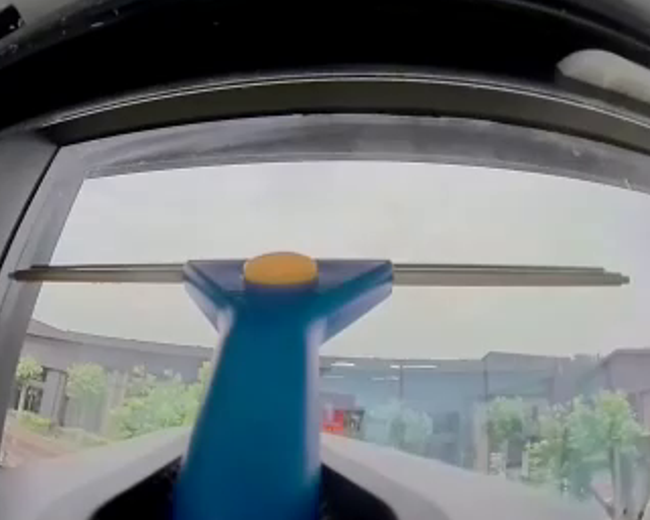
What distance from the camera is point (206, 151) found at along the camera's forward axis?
0.643 feet

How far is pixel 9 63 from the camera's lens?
0.091 meters

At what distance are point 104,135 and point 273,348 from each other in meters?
0.228

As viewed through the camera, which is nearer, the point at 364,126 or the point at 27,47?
the point at 27,47

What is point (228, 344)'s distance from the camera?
0.086 m

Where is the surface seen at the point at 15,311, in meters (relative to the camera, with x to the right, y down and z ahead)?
(-0.216, 0.034, 0.146)

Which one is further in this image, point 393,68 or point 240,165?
point 240,165

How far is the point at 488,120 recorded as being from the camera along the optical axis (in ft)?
0.664

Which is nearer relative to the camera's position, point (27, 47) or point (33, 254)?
point (27, 47)

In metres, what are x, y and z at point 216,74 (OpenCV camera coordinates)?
(-0.038, -0.072, 0.102)

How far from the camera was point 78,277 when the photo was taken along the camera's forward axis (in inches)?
4.78

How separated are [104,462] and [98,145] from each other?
9.35 inches

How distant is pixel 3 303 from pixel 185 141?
7.03 inches

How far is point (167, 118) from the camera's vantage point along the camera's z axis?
191 millimetres

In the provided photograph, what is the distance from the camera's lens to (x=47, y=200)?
180mm

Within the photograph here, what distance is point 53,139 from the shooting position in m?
0.183

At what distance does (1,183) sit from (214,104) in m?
0.164
